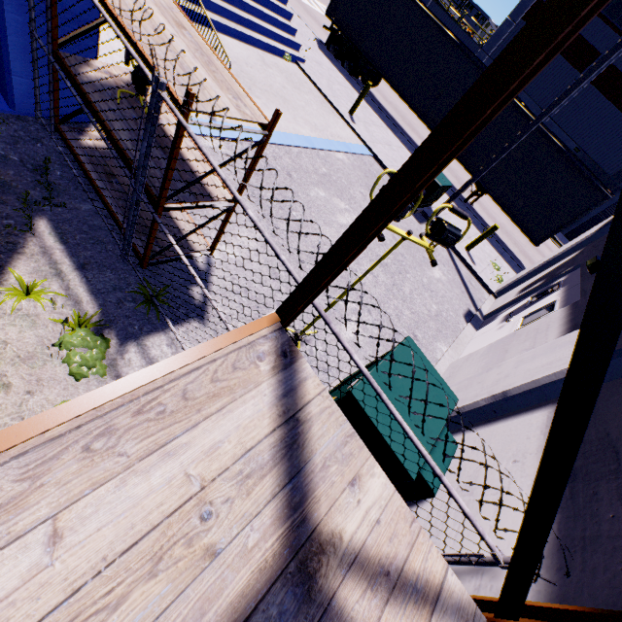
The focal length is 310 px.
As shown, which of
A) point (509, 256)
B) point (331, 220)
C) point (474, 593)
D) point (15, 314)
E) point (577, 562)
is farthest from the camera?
point (509, 256)

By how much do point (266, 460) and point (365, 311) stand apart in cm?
499

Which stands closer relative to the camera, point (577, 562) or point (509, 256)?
point (577, 562)

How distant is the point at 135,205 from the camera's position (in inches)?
128

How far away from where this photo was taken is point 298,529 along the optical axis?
1229mm

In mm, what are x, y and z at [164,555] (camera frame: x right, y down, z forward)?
(-460, 768, 978)

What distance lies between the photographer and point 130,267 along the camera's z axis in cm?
390

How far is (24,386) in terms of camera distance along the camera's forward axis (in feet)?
9.04

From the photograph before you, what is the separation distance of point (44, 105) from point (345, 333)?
547cm

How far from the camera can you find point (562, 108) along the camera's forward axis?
26359 millimetres

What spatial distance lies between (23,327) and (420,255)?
859 centimetres

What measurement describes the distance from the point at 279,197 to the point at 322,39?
17731 mm

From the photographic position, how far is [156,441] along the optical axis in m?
1.13

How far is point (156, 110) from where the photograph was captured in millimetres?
2545

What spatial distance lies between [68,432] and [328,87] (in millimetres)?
14798

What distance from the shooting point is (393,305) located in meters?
6.74

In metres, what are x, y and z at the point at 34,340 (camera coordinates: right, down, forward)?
(-2.64, 0.28, 2.97)

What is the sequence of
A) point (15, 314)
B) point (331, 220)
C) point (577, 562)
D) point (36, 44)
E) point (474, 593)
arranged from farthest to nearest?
point (331, 220), point (36, 44), point (15, 314), point (474, 593), point (577, 562)

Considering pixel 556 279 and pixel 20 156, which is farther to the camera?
pixel 556 279

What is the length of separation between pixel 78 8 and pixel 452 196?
1036 cm

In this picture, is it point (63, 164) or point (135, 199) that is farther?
point (63, 164)

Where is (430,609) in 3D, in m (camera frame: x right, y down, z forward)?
(0.51, 1.29, 1.34)

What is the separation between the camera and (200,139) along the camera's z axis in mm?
6152
